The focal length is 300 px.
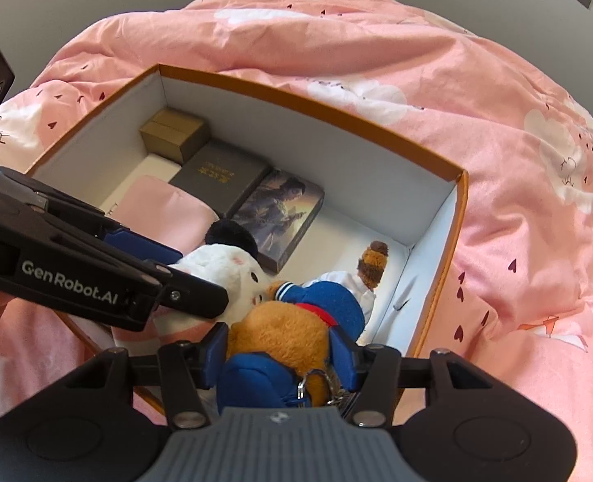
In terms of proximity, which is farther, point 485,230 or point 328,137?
point 485,230

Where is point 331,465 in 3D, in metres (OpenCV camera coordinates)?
(0.007, 0.038, 0.042)

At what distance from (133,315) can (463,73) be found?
1.410 feet

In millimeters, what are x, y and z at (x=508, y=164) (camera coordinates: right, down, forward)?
(235, -88, 272)

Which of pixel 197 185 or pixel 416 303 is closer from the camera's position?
pixel 416 303

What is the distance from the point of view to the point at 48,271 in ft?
0.210

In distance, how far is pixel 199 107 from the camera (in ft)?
0.885

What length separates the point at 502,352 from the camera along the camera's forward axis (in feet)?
0.658

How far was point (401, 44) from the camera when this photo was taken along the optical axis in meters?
0.331

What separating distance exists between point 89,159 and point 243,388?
0.812ft

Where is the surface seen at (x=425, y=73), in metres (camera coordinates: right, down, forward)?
(0.166, -0.215, 0.326)

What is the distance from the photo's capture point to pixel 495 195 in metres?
0.265

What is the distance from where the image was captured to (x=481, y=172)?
0.894 ft

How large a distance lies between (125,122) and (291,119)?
0.162 metres

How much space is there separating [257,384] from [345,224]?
0.208m

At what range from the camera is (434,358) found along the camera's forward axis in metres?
0.083

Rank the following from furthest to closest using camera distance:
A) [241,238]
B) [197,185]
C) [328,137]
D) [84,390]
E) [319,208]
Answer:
[319,208]
[197,185]
[328,137]
[241,238]
[84,390]

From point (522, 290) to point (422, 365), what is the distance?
24.3 cm

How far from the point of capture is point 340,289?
16.6 cm

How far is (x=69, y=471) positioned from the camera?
1.20 inches

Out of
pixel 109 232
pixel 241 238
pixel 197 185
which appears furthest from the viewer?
pixel 197 185

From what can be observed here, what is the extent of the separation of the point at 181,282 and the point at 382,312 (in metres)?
0.181

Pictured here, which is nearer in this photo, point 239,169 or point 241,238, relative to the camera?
point 241,238
